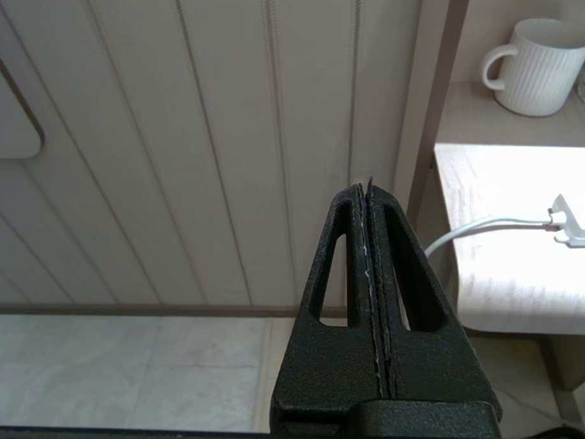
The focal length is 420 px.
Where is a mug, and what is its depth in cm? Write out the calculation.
Position in the image: (546, 50)
Opposite edges: (510, 110), (552, 19)
Span in pixels = sqrt((552 - 510)**2 + (110 - 19)**2) = 100 px
Actual span ~ 12.2 cm
Distance from the camera = focal length * actual span / span in pixels = 420 * 12.2 / 100 = 51.2 cm
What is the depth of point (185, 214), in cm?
84.5
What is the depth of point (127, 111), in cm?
67.0
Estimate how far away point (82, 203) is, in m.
0.819
